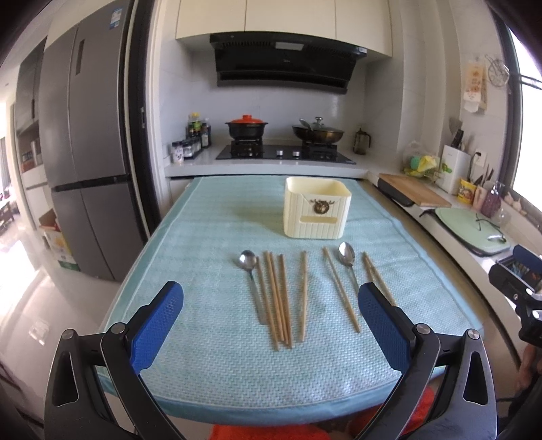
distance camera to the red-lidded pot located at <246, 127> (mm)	1054
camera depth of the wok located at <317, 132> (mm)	1031
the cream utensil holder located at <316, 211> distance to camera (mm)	492
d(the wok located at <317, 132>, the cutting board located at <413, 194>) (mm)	608
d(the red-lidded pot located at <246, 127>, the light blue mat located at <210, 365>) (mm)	1092
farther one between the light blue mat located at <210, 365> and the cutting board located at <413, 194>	cutting board
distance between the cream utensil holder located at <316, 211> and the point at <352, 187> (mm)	497
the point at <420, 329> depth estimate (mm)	61
